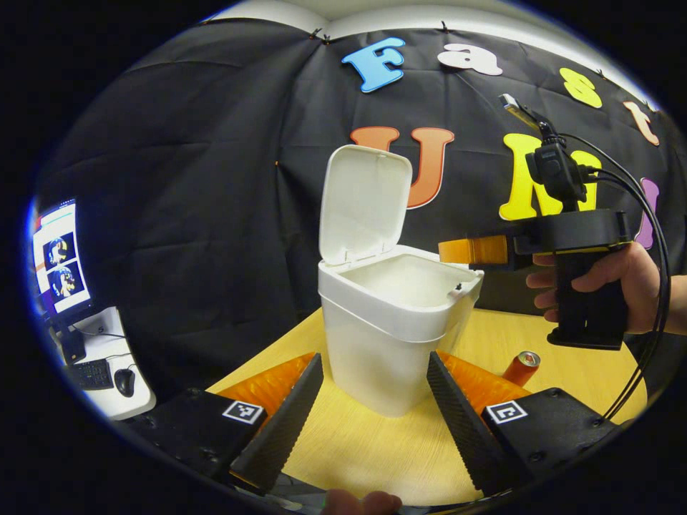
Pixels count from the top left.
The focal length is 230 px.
Q1. Can you tell me whether the point at (325, 287) or the bin seen at (389, 322) is closer to the camera?
A1. The bin seen at (389, 322)

Q2. Please report the distance between the lens and the can seen at (522, 368).
A2. 10.6 in

Q3. Which is at less depth: the lid seen at (364, 204) or the point at (416, 317)?
A3. The point at (416, 317)

Q4. Which is the more faraway one, the point at (448, 110) or the point at (349, 267)?
A4. The point at (448, 110)

Q5. What's the z-distance of the point at (371, 247) from the camera?
A5. 14.5 in

